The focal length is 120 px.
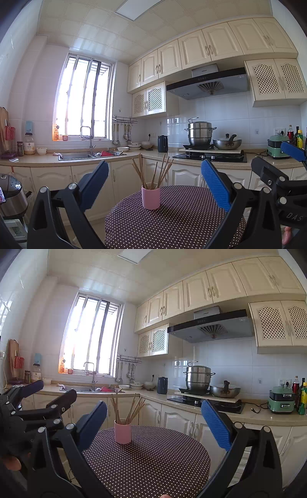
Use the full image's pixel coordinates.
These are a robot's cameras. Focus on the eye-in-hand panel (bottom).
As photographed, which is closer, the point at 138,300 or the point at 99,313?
the point at 99,313

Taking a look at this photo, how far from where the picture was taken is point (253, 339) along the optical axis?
94.1 cm

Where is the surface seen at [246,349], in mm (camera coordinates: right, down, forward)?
(1027, -194, 1004)

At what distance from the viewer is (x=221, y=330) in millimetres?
1056

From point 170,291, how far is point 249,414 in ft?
5.52

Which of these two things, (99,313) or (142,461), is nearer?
(142,461)

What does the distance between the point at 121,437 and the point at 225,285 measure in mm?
1452

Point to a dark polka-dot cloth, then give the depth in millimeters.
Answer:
[149,462], 348 millimeters

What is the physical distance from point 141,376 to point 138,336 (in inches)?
29.22

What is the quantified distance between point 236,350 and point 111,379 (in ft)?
5.88

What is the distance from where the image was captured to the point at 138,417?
143.5 cm

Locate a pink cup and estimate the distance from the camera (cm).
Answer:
(122, 432), 45.6 cm

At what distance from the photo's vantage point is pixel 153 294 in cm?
169.4

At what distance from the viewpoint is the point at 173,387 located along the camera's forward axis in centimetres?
181.3

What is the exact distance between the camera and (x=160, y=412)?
1162mm

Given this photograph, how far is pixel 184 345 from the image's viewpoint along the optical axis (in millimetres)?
1708

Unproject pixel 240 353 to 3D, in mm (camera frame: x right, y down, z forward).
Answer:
(971, -149, 1066)

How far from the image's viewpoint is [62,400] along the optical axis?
0.10 meters

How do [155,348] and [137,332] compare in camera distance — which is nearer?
[155,348]

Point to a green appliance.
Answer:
(282, 400)
